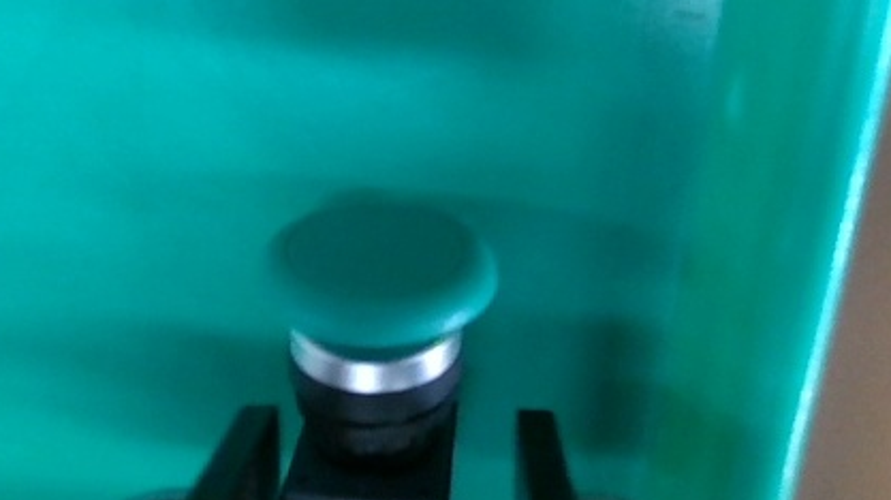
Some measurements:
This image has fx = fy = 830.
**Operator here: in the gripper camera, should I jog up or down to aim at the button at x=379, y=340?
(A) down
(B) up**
(B) up

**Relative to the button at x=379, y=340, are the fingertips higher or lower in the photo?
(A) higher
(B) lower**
(B) lower

